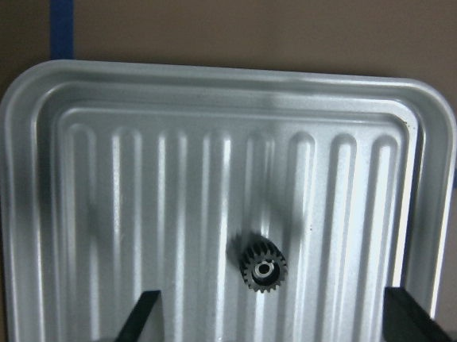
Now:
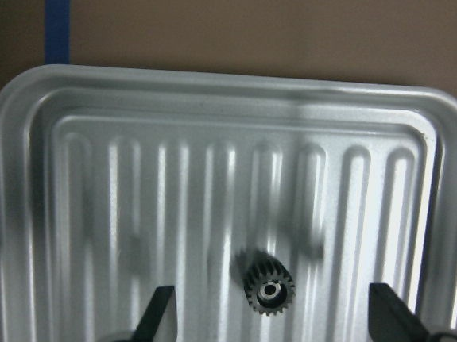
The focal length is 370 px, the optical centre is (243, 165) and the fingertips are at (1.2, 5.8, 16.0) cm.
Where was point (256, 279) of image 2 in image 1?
[251, 259]
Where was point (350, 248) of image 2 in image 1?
[339, 230]
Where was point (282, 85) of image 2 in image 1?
[274, 77]
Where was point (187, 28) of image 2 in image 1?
[184, 25]
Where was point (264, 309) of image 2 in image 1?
[258, 287]
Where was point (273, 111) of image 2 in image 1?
[266, 102]
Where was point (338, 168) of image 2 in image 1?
[326, 155]
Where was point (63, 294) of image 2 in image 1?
[70, 276]
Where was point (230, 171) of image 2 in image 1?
[225, 158]
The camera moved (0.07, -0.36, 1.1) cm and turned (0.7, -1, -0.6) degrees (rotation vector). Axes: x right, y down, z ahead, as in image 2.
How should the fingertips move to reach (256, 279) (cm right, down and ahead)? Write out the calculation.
Match in image 1: (251, 259)
Lens distortion: small
Corrected for the turn = (251, 259) rotated by (-0.7, 1, 0.6) degrees = (256, 264)
Parallax in y = 264 - 279 = -15 px
Pixels from centre = 264 - 165 = 99 px
Depth = (focal length · move down - pixels from centre · move ahead) / parallax = (370 · (-0.36) - 99 · 1.1) / (-15) = (-133.2 - 108.9) / (-15) = -242.1 / (-15) = 16.1 cm
Right of the camera = (x - centre x) · depth / focal length = (256 - 243) · 16.1 / 370 = 0.6 cm
Down from the camera = (y - centre y) · depth / focal length = (279 - 165) · 16.1 / 370 = 5.0 cm
From the fingertips = (right, down, depth) - fingertips = (0.6, 5.0, 16.1) - (1.2, 5.8, 16.0) = (-0.6, -0.8, 0.1) cm
Between the fingers? yes
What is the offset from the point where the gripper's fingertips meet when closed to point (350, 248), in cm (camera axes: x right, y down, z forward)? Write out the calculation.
Match in image 1: (339, 230)
Lens distortion: small
Corrected for the turn = (339, 230) rotated by (-0.7, 1, 0.6) degrees = (345, 236)
Parallax in y = 236 - 248 = -12 px
Pixels from centre = 236 - 165 = 71 px
Depth = (focal length · move down - pixels from centre · move ahead) / parallax = (370 · (-0.36) - 71 · 1.1) / (-12) = (-133.2 - 78.1) / (-12) = -211.3 / (-12) = 17.6 cm
Right of the camera = (x - centre x) · depth / focal length = (350 - 243) · 17.6 / 370 = 5.1 cm
Down from the camera = (y - centre y) · depth / focal length = (248 - 165) · 17.6 / 370 = 3.9 cm
From the fingertips = (right, down, depth) - fingertips = (5.1, 3.9, 17.6) - (1.2, 5.8, 16.0) = (3.9, -1.9, 1.6) cm
Between the fingers? no
